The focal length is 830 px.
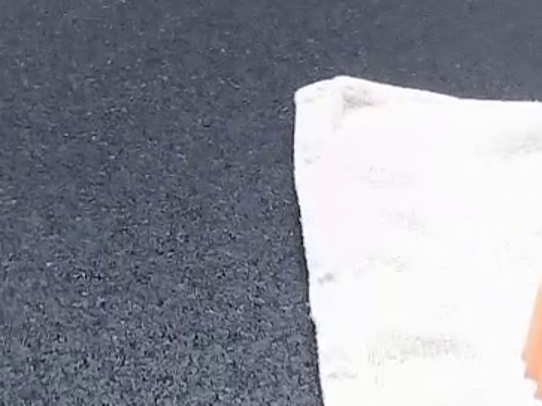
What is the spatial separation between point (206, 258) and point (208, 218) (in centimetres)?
2.3

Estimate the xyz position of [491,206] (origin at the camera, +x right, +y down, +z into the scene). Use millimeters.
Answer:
(103, 2, 370)

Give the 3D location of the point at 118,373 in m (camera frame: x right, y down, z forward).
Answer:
(-0.055, 0.063, 0.290)

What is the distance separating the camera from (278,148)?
38.9 cm

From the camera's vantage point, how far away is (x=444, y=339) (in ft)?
1.019

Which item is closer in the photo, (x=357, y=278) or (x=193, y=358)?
(x=193, y=358)

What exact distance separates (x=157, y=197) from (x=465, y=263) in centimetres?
13.6

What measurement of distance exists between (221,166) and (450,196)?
106 millimetres

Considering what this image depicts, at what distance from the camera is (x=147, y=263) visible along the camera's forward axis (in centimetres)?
33.1

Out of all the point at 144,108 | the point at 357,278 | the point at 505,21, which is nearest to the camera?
the point at 357,278

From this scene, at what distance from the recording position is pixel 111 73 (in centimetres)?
42.1

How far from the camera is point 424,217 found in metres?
0.359

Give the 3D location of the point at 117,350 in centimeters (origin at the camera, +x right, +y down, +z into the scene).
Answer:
(-5.7, 5.5, 29.8)

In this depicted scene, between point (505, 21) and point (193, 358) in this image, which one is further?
point (505, 21)

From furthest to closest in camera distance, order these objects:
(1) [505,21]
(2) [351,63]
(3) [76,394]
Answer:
(1) [505,21], (2) [351,63], (3) [76,394]

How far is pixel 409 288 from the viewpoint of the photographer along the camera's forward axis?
1.077 ft

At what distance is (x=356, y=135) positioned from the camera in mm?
395

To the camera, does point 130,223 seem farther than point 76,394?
Yes

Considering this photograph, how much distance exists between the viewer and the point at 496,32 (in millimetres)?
485

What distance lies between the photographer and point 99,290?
1.042ft

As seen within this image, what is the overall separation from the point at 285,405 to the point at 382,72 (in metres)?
0.217

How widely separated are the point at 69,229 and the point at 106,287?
0.036 m

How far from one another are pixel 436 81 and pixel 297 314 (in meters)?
0.182
